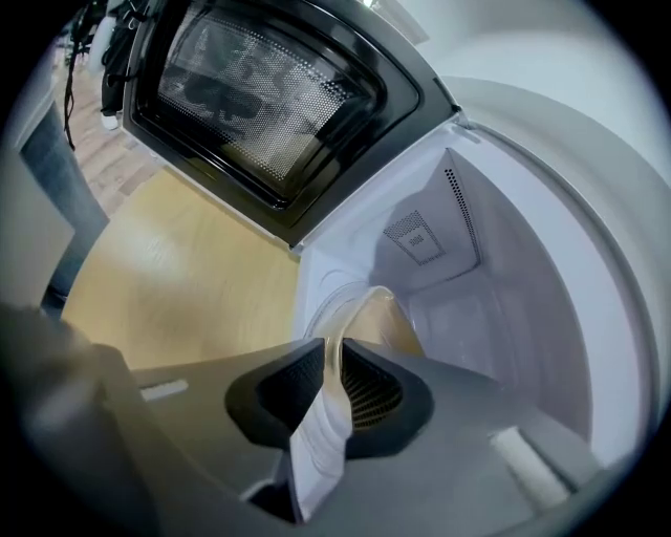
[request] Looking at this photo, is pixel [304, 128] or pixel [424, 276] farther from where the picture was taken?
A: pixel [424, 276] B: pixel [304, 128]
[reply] A
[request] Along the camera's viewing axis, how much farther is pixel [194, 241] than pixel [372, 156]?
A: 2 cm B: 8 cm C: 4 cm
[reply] A
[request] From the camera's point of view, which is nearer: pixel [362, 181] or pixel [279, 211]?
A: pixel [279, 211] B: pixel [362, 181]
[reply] B
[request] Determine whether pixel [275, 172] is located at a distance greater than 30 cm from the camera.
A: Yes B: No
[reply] B
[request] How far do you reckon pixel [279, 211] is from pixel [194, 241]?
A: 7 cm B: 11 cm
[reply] B
